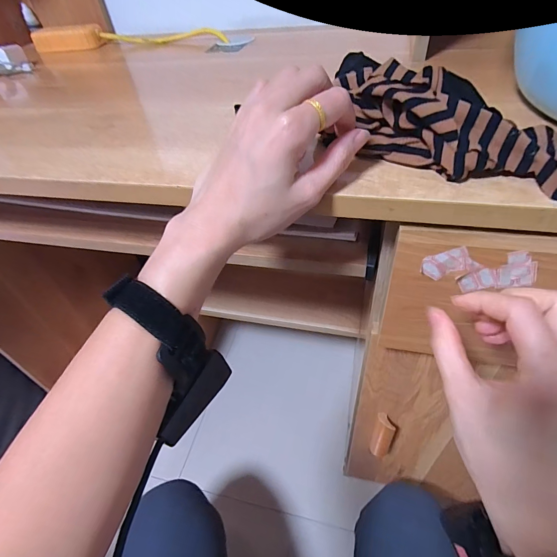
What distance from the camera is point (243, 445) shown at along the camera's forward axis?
0.869 metres

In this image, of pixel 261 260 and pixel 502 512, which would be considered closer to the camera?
pixel 502 512

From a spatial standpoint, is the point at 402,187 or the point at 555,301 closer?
the point at 555,301

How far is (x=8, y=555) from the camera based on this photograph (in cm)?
16.4

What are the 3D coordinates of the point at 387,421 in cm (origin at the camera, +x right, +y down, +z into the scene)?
(15.2, 19.9, 48.4)

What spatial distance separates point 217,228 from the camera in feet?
0.716

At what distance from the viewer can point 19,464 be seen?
0.181 m

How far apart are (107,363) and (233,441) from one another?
77.1cm

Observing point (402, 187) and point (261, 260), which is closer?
point (402, 187)

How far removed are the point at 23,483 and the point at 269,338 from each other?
74.2 centimetres

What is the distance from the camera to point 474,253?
247 mm

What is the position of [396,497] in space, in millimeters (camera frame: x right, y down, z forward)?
(180, 333, 528)

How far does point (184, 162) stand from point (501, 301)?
0.832 feet

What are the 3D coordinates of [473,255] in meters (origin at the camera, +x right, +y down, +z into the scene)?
(0.139, -0.016, 0.248)

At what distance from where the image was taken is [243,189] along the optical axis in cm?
21.5

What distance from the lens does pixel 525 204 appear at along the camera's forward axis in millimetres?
215

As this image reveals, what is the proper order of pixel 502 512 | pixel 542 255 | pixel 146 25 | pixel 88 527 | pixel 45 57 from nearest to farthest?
pixel 88 527 → pixel 502 512 → pixel 542 255 → pixel 45 57 → pixel 146 25

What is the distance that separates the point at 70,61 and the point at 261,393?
2.760ft

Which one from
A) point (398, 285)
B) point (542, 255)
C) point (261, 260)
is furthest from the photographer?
point (261, 260)

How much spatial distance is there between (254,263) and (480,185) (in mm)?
211

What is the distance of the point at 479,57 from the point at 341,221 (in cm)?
26.4

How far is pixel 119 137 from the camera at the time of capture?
1.125 feet

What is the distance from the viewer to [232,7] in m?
0.903
